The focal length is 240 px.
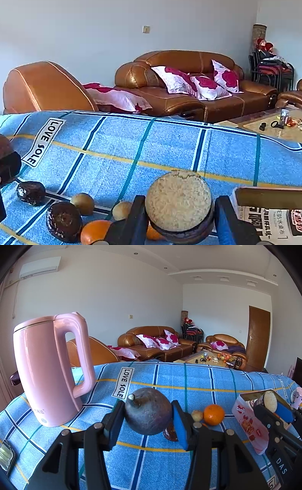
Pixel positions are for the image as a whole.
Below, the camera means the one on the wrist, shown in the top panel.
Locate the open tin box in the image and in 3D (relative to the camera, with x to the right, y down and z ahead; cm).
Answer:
[298, 191], at (15.9, 7.3, 20.9)

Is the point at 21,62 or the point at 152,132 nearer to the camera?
the point at 152,132

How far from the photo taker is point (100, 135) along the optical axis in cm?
33.8

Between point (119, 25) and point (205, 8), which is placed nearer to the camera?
point (119, 25)

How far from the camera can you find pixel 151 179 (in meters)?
0.28

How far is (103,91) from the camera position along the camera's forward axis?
4.983ft

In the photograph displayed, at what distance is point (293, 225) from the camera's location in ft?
0.67

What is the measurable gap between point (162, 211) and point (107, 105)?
4.365 feet

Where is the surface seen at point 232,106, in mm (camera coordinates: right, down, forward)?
(852, -180, 2372)

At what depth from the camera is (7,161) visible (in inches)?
5.77

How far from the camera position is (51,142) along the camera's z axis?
337 mm

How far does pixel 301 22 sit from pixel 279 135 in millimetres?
3230

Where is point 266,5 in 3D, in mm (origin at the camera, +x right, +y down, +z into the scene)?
(2122, -2318, 3684)

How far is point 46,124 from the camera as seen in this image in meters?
0.36

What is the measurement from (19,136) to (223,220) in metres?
0.37

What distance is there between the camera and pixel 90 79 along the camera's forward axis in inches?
94.14

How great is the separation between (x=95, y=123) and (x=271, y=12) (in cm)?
453.1

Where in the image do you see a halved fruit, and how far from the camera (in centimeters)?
(179,206), 10.2 centimeters

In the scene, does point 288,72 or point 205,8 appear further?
point 288,72
